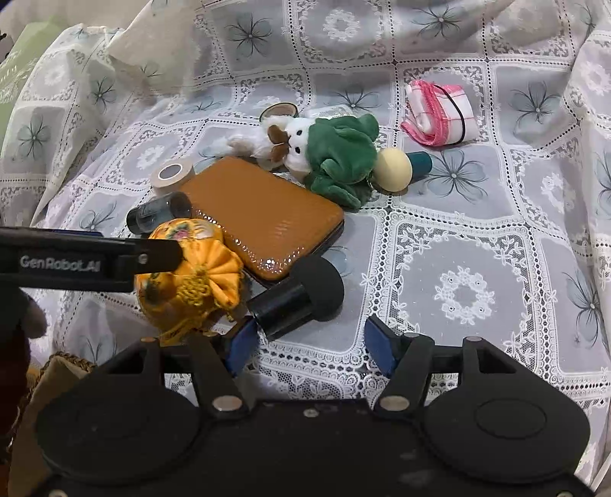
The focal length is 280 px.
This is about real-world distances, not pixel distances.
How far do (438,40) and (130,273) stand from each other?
14.82 inches

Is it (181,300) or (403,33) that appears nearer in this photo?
(181,300)

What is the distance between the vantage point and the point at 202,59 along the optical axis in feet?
1.14

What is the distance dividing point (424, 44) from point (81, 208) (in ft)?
1.55

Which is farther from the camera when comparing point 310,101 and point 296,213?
point 310,101

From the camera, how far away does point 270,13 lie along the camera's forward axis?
265mm

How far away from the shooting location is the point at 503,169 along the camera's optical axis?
0.769 feet

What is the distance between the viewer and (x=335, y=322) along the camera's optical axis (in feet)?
0.55

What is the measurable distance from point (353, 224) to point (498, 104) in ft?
0.82

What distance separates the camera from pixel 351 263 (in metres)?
0.20

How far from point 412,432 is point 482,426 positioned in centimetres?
1.5

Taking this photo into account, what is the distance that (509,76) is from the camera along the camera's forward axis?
228 mm

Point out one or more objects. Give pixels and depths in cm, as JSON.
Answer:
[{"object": "teal handle", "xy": [420, 166], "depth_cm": 23.0}, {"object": "black foam-tipped cylinder", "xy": [301, 294], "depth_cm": 15.4}]

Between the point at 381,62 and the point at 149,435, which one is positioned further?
the point at 381,62

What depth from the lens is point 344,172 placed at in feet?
0.66

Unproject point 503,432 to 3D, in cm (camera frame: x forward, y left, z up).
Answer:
(3.9, -3.8, -3.6)

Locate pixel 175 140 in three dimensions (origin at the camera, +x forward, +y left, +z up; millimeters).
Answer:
(332, 185, 150)

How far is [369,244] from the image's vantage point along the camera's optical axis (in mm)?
205
